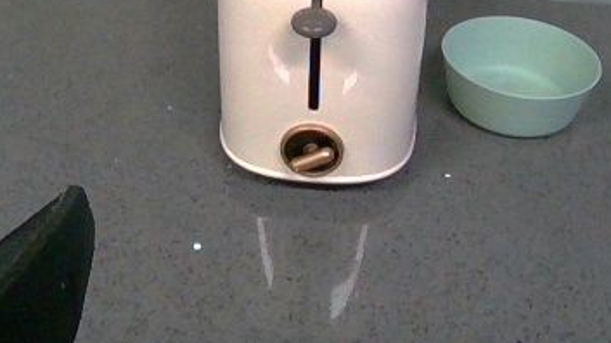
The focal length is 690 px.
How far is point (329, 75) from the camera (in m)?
0.397
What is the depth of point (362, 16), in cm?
38.0
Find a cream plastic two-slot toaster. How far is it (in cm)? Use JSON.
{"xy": [322, 9], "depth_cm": 36.8}
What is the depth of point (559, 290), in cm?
39.1
